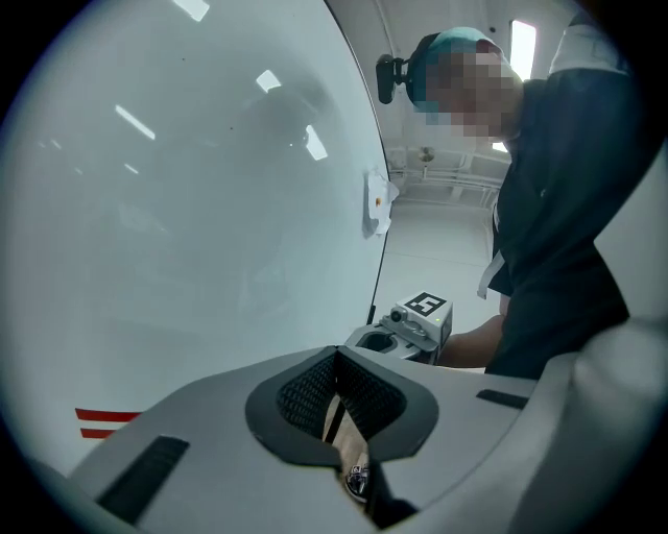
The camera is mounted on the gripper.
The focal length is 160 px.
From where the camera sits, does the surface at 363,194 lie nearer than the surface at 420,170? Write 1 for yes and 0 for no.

1

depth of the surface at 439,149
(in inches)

56.5 in

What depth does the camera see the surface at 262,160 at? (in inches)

5.4 in

